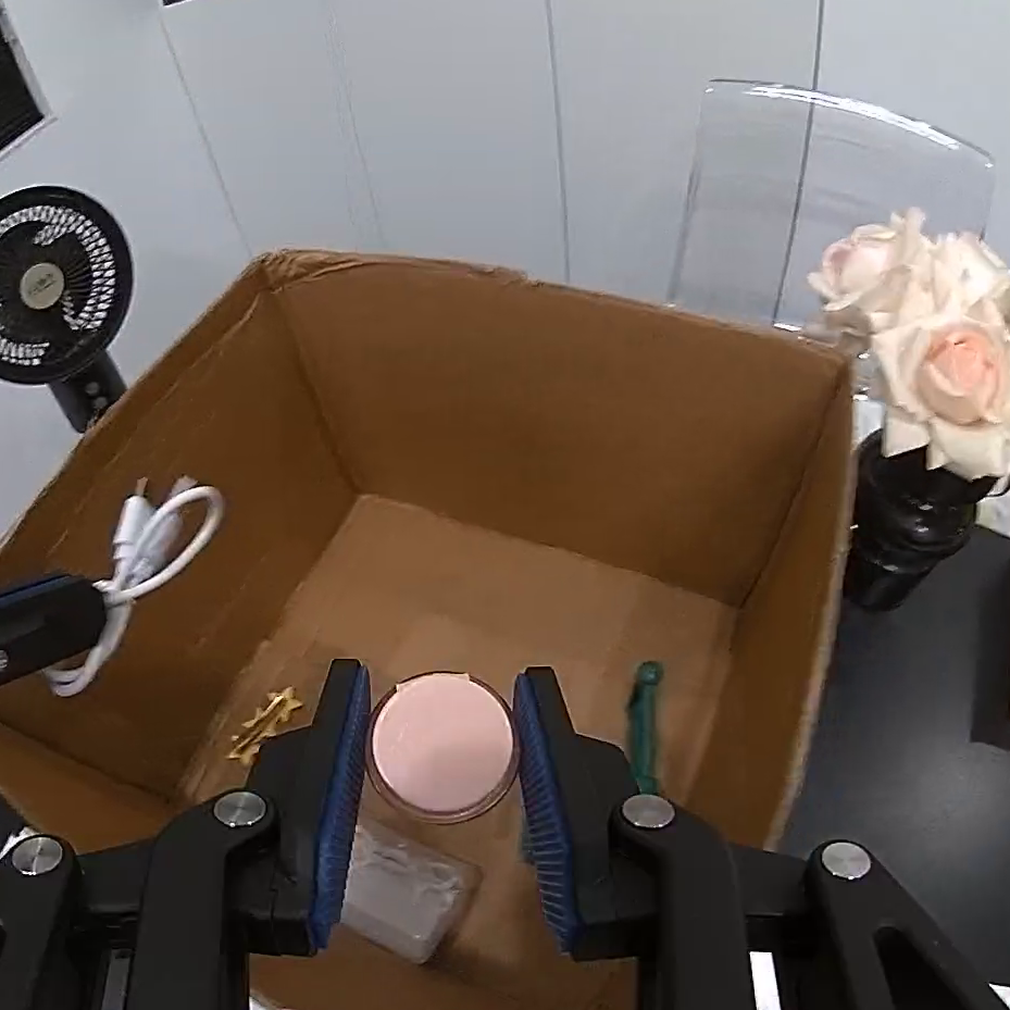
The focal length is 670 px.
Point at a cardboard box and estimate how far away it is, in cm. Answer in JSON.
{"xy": [489, 474], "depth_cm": 40.0}
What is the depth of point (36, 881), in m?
0.06
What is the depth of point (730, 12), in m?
0.71
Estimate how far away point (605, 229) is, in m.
1.16
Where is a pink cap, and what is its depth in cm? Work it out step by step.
Pixel: (441, 758)
Opposite edges: (370, 746), (515, 746)
Size in the image = 515 - 370 = 145 px
Physical size ~ 2.1 cm
Depth = focal length * physical size / size in the image = 670 * 2.1 / 145 = 9.7 cm
